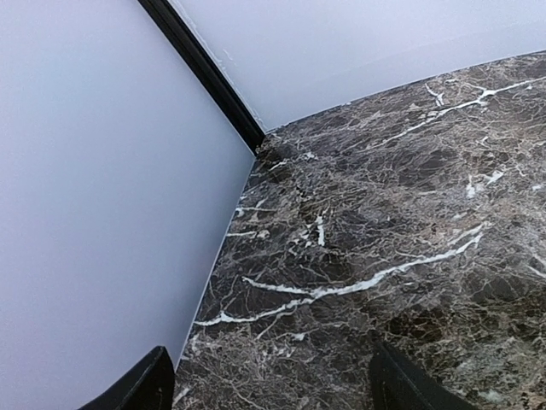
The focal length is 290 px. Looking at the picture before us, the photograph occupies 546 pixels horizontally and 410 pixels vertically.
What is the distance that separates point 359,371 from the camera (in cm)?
17.1

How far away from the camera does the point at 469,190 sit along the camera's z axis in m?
0.213

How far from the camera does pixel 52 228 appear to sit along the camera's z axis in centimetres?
22.4

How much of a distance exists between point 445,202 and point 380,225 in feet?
0.209

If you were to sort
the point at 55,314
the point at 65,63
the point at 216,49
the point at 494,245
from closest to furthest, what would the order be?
1. the point at 494,245
2. the point at 55,314
3. the point at 65,63
4. the point at 216,49

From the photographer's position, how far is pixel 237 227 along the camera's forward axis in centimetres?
36.4

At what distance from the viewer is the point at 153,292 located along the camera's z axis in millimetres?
292

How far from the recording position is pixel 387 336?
0.178 m

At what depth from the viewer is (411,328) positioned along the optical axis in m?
0.172

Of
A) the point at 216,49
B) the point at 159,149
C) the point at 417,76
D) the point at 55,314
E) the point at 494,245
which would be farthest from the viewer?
the point at 216,49

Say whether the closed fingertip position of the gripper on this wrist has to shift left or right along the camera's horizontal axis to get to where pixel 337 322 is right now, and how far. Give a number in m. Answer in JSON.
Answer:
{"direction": "right", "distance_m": 0.052}

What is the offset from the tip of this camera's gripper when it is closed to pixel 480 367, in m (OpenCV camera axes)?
(0.129, 0.045, 0.033)

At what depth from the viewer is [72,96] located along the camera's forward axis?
267 mm

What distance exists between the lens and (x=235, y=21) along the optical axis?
16.03 inches

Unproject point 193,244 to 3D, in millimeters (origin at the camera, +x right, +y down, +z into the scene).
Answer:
(-93, 50, 365)

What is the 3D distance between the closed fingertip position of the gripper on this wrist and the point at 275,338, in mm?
146

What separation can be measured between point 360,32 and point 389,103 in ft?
0.397

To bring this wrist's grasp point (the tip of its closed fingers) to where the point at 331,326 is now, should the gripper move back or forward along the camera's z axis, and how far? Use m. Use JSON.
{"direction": "forward", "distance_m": 0.116}

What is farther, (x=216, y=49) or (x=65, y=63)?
(x=216, y=49)

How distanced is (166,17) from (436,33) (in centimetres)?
42.6

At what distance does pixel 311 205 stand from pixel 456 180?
0.507 feet

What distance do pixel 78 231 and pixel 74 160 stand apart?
76 mm

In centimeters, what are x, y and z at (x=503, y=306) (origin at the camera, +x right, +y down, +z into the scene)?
(15.7, 6.6, 14.0)

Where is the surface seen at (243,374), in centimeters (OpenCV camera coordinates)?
(-1.9, 14.0, 21.6)

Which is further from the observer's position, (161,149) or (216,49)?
(216,49)

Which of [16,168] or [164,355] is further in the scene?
[16,168]

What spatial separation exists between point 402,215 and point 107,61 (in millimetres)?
392
